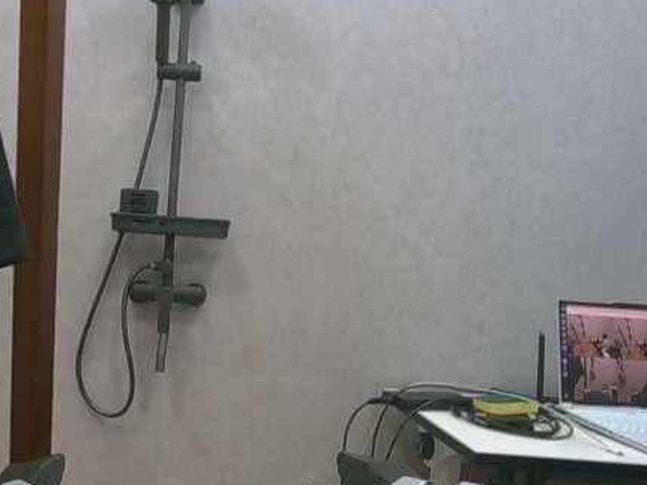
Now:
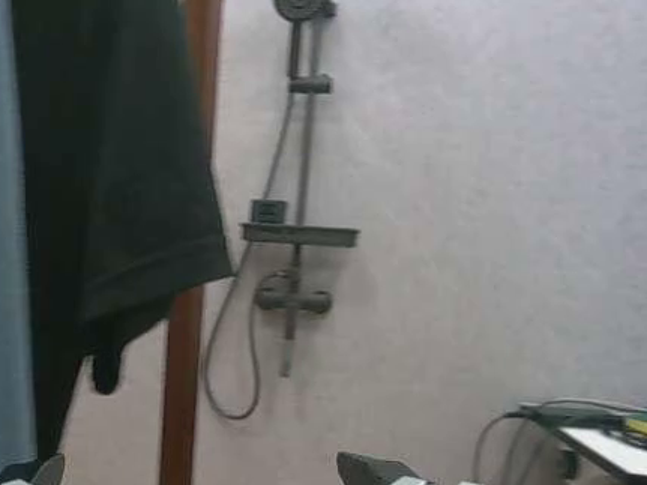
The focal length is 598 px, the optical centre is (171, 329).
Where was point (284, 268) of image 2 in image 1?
[157, 259]
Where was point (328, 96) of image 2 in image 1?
[197, 84]
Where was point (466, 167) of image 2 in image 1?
[330, 160]
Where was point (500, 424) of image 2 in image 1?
[365, 410]
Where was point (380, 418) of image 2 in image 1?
[255, 408]
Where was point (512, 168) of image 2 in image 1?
[373, 163]
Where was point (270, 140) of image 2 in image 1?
[141, 128]
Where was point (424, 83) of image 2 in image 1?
[289, 75]
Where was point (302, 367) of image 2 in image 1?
[177, 360]
